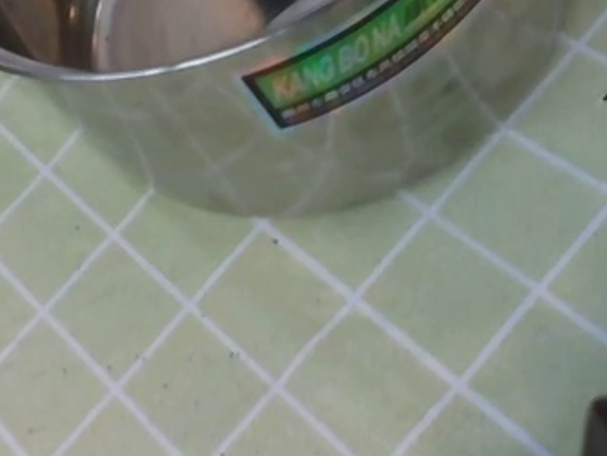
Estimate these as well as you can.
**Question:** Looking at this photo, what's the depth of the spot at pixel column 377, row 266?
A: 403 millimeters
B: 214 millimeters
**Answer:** A

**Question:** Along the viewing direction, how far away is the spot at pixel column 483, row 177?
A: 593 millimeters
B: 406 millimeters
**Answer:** B

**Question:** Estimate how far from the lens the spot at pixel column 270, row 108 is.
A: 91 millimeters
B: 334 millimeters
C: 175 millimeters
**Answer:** B

